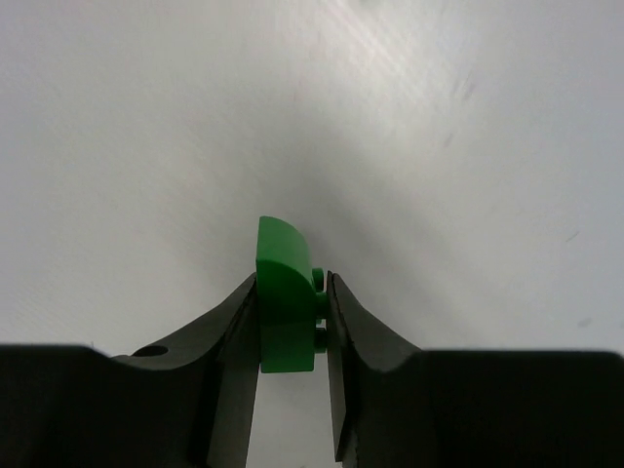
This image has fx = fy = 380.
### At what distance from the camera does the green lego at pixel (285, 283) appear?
0.129m from the camera.

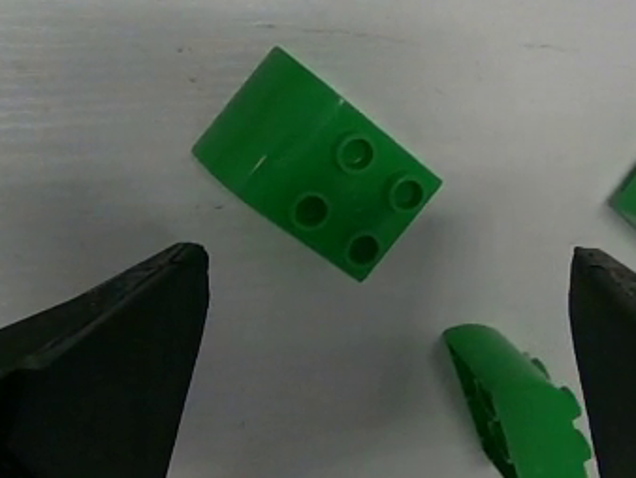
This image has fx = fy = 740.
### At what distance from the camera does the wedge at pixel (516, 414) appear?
0.188m from the camera.

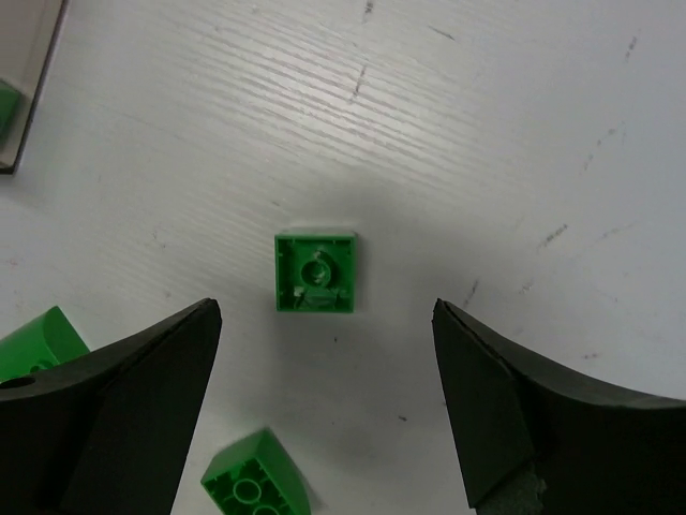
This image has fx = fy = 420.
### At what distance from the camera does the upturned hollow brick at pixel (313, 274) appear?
0.173m from the camera.

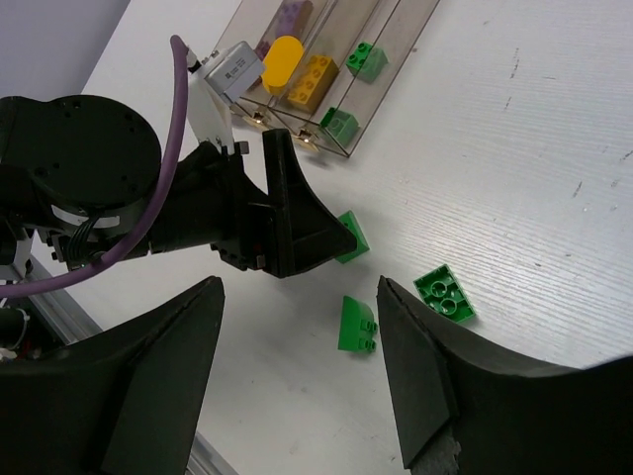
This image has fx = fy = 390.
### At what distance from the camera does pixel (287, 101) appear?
0.474m from the camera.

